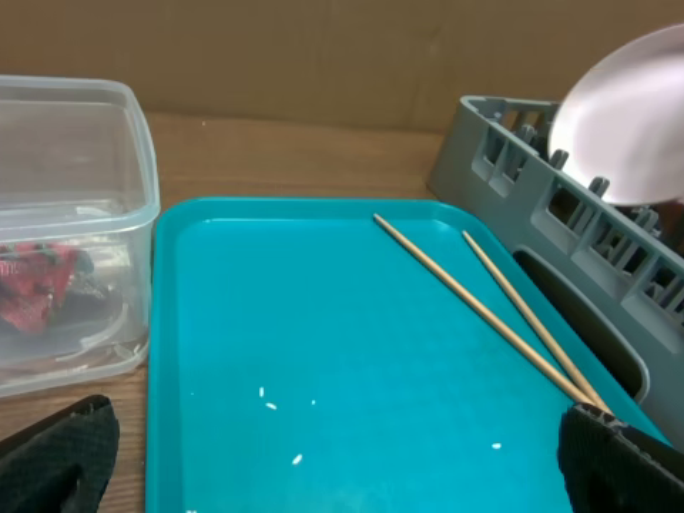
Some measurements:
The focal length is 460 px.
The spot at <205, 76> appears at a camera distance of 54.1 cm.
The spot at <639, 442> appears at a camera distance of 7.4 cm.
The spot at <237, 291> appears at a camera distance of 33.3 cm.
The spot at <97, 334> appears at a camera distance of 26.1 cm.
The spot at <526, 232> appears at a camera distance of 40.4 cm.
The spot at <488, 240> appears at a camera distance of 43.2 cm.
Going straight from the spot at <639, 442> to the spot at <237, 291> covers 28.7 cm.
